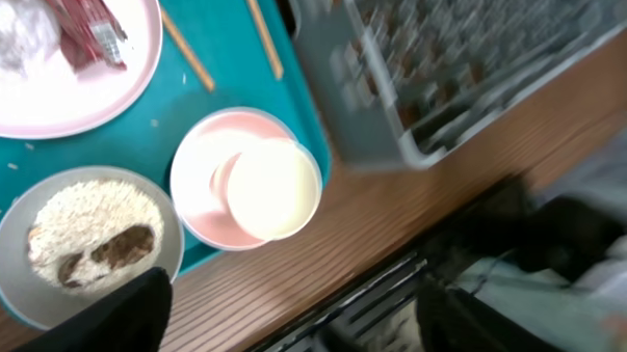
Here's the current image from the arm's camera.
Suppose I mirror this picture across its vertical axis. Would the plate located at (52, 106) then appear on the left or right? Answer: Right.
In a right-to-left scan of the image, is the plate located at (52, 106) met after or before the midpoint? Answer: After.
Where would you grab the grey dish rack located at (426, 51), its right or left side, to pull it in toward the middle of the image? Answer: Left.
